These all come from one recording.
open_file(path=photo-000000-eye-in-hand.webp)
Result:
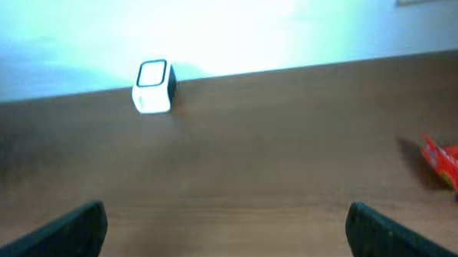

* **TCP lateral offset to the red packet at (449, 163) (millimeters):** right by 321
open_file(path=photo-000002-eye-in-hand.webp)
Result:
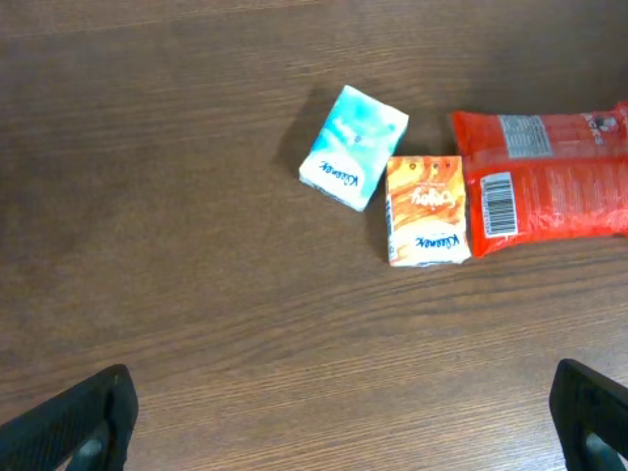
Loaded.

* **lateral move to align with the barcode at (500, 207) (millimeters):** right by 106
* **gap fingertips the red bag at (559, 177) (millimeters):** 260
